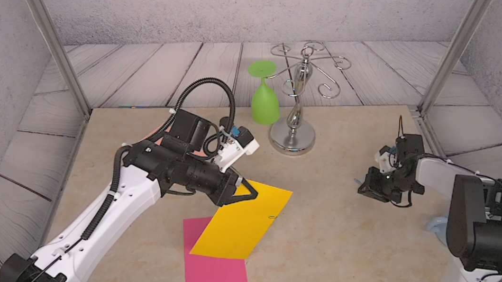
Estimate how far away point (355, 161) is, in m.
1.097
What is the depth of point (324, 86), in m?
0.904
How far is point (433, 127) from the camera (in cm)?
123.7
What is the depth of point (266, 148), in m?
1.133
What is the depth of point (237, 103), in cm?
125.4
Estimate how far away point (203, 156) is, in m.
0.661
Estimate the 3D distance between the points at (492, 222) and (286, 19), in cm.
71.8
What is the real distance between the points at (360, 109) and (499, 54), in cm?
42.3
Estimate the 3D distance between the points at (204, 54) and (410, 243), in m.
0.789
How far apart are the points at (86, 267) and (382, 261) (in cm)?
72.5
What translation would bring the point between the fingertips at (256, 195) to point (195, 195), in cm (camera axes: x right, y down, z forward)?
-11.7, -0.7, -5.1
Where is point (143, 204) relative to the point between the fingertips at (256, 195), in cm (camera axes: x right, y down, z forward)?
-17.5, -2.0, -20.2
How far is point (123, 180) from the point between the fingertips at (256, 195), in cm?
29.4
